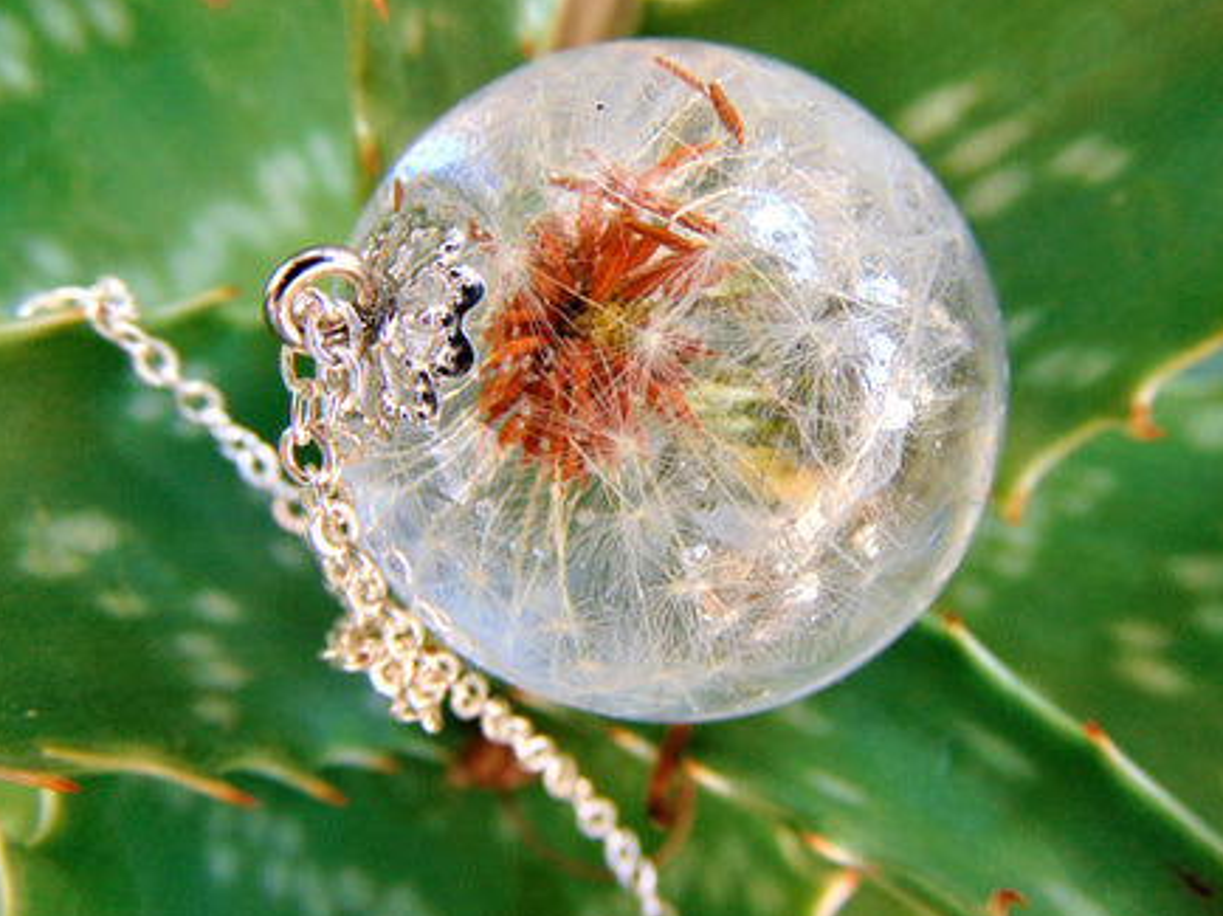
Question: Which is closer to the camera if you compare the clear glass sphere and pixel (x=32, y=88)? Reply in plain English.
Answer: It's the clear glass sphere.

Question: camera to pixel (x=942, y=35) distance pls
Reply in plain English.
Answer: Maybe 7 centimeters.

Question: In this picture, how far from the camera is pixel (x=71, y=582)? Reply in plain English.
Answer: 7 centimeters, roughly.

Question: Pixel (x=32, y=861) from the clear glass sphere at (x=669, y=379), distance? Reply in plain English.
Answer: Straight line: 3 centimeters.

